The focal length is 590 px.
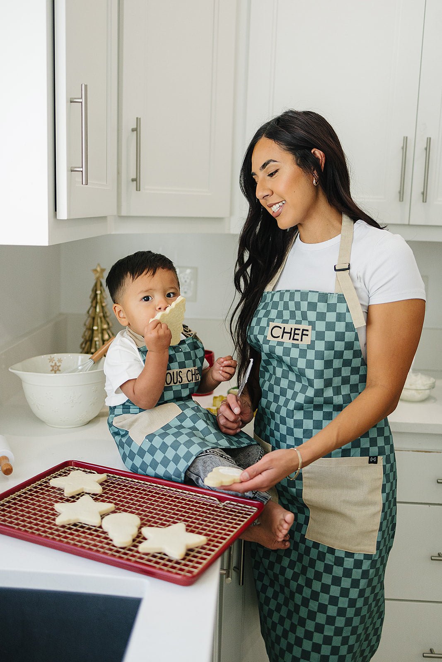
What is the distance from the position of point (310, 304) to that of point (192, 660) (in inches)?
27.8

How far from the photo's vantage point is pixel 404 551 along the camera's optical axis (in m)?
1.76

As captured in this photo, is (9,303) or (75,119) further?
(9,303)

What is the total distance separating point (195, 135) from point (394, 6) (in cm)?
67

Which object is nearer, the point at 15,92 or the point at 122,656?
the point at 122,656

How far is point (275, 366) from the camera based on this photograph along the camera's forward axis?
4.09ft

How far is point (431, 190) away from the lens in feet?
5.81

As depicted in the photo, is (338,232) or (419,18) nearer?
(338,232)

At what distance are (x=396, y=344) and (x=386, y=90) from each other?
3.16ft

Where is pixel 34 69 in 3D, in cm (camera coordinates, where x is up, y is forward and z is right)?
(45, 101, -32)

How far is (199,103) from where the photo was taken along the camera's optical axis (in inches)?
65.8

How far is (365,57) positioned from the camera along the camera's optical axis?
1.70 meters

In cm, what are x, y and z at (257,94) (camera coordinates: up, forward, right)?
(70, 175, 11)

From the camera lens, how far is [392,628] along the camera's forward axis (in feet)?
5.89

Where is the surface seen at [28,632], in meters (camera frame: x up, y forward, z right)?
(-0.44, 0.87, -0.28)

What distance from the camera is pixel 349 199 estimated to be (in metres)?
1.24

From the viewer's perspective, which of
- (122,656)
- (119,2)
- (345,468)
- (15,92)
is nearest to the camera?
(122,656)

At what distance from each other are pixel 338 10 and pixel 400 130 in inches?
15.0

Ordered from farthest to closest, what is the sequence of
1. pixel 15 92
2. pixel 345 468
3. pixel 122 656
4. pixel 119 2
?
pixel 119 2 → pixel 345 468 → pixel 15 92 → pixel 122 656

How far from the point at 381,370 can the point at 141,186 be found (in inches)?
34.4

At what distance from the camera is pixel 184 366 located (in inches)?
49.6

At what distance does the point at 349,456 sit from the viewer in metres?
1.21

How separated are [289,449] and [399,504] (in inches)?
35.6
